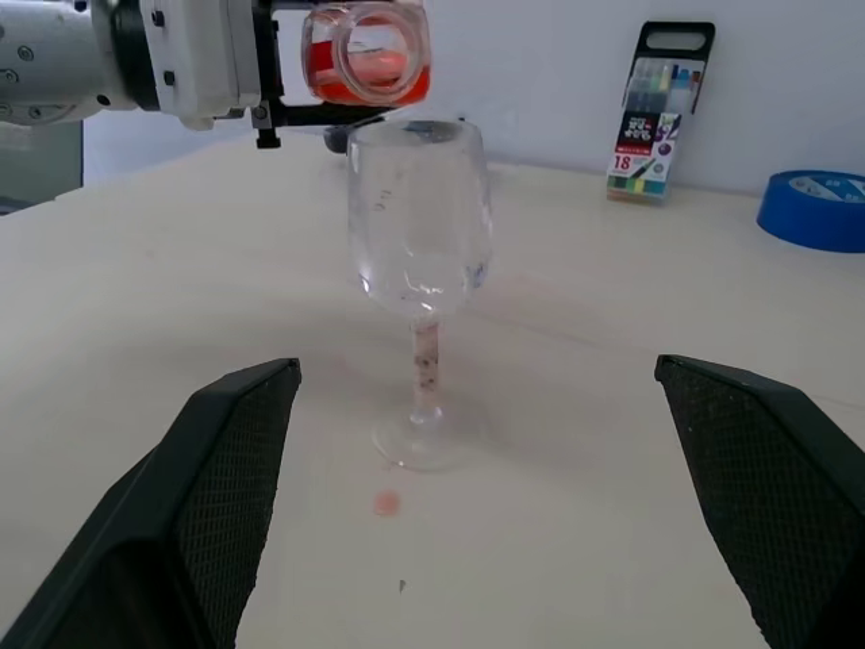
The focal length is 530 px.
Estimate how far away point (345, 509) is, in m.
0.274
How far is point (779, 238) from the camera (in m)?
0.542
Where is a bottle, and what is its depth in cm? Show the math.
Location: (365, 47)
Opposite edges: (303, 53), (429, 53)
Apparent size = 429 - 303 = 126 px
Real size ≈ 6.1 cm
Distance from the camera = focal length · real size / apparent size = 530 · 6.1 / 126 = 25.7 cm
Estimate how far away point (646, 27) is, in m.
0.614
